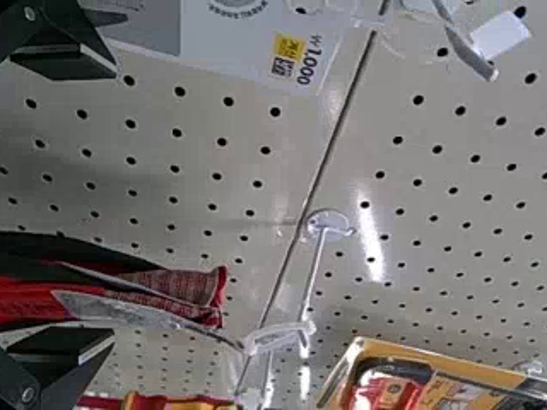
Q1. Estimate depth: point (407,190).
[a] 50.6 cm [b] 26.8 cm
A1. [b] 26.8 cm

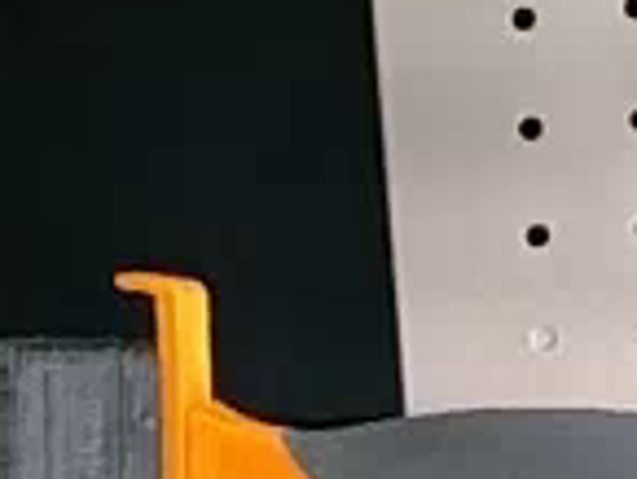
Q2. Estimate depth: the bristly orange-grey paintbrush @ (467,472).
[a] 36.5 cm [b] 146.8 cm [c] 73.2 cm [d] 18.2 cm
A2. [d] 18.2 cm

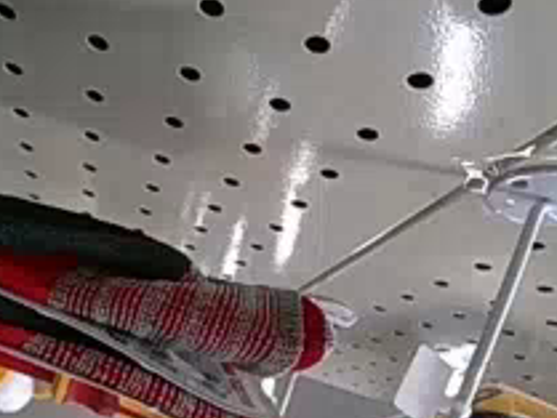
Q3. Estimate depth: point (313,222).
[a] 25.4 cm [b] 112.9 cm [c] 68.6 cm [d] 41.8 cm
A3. [a] 25.4 cm

